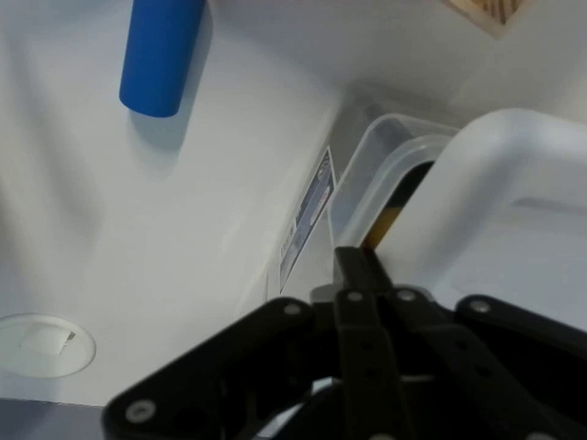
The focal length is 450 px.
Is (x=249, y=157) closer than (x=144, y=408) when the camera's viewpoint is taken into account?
No

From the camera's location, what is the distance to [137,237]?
11.95 inches

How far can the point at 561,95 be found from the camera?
28.5cm

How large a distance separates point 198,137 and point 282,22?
0.263 ft

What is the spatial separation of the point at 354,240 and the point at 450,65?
0.140 metres

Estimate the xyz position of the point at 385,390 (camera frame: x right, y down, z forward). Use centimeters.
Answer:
(1.7, 3.2, 8.3)

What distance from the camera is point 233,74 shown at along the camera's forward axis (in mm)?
243

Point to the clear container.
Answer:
[359, 192]

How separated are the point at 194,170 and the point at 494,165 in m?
0.184

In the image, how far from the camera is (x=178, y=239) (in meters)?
0.310

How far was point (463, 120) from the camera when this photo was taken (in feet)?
0.934

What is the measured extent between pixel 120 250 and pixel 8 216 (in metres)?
0.071

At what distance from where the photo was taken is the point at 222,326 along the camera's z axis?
1.232ft

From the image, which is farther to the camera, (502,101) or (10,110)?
(502,101)

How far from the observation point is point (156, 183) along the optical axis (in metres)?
0.278

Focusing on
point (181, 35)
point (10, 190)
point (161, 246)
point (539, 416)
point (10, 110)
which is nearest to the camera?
point (539, 416)

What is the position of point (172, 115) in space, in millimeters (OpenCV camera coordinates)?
(-69, -59, 252)

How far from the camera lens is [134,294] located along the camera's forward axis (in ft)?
1.105
